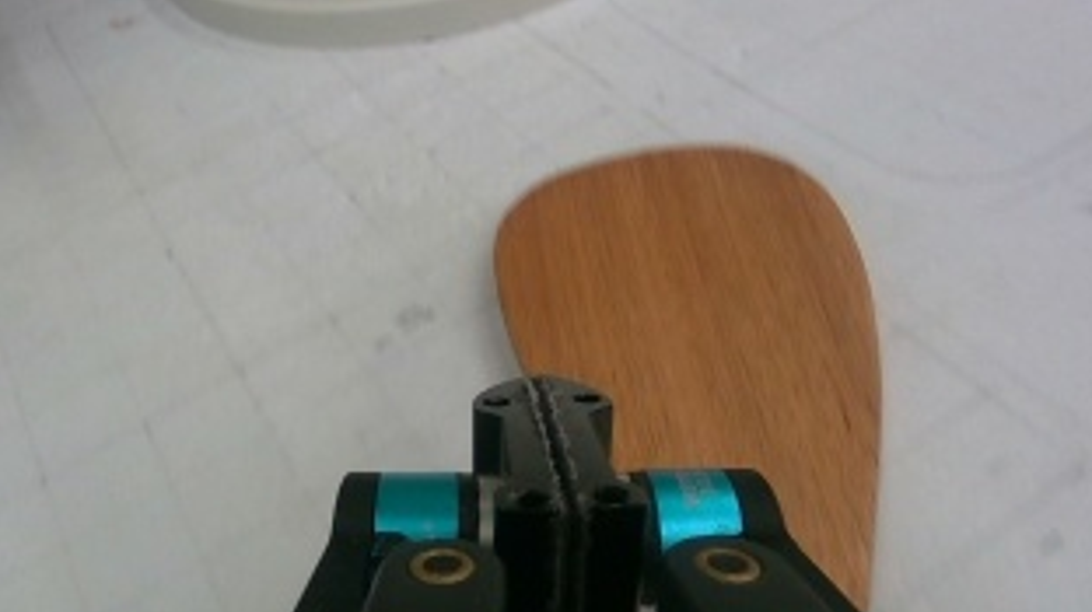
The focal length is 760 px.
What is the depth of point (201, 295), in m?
0.19
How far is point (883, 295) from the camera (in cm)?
15.8
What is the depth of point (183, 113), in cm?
23.4
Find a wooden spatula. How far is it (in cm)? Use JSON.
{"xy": [684, 271], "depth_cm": 16.7}
